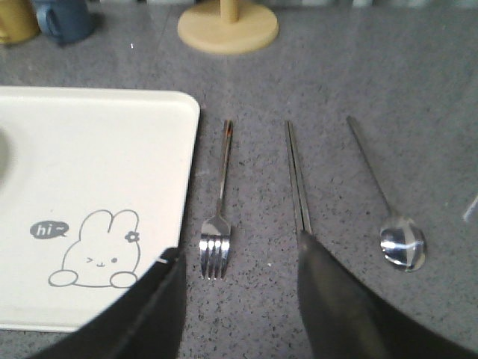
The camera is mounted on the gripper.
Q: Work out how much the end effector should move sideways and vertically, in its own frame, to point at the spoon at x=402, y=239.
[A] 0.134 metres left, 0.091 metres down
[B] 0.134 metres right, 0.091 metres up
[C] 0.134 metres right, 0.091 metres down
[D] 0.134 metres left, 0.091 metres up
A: C
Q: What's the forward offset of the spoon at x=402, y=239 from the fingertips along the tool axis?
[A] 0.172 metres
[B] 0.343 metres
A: A
